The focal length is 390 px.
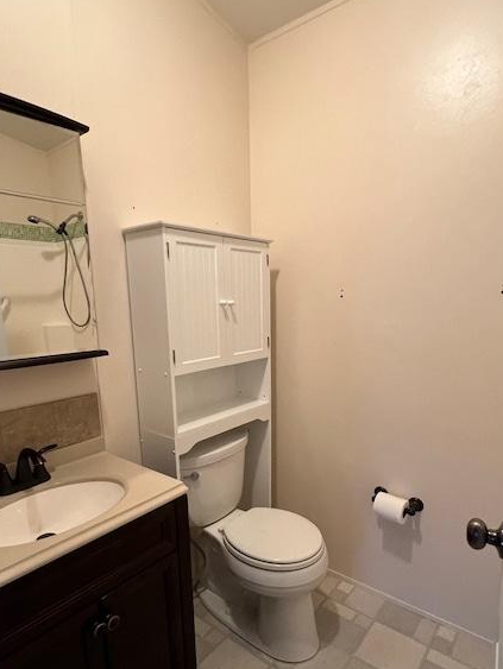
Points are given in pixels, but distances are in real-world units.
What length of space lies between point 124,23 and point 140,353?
1.17 meters

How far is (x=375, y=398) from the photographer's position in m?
1.74

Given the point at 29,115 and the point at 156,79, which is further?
the point at 156,79

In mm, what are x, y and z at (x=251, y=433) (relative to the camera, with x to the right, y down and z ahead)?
(-1, 524, 1960)

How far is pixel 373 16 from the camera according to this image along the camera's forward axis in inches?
66.3

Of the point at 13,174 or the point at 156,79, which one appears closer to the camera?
the point at 13,174

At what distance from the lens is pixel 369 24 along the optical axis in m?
1.70

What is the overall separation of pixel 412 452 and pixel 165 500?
3.59 ft

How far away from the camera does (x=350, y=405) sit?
181cm

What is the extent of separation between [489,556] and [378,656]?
601 mm

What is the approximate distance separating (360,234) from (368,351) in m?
0.50

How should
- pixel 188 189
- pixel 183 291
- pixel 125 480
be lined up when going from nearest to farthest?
pixel 125 480 < pixel 183 291 < pixel 188 189

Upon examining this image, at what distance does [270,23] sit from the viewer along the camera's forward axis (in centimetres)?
191

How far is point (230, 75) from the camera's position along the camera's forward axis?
6.44 ft

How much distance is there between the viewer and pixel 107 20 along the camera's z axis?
148cm

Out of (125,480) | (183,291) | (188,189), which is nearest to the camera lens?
(125,480)

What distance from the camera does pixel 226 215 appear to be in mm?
1953

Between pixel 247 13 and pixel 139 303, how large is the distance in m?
1.36

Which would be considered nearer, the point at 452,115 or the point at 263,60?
the point at 452,115

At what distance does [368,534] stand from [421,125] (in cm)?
176

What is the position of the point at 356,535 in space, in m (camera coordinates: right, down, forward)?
(0.51, 1.00, 1.81)

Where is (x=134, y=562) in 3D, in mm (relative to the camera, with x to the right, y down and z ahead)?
(-324, 641, 1014)

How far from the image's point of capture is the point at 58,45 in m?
1.36
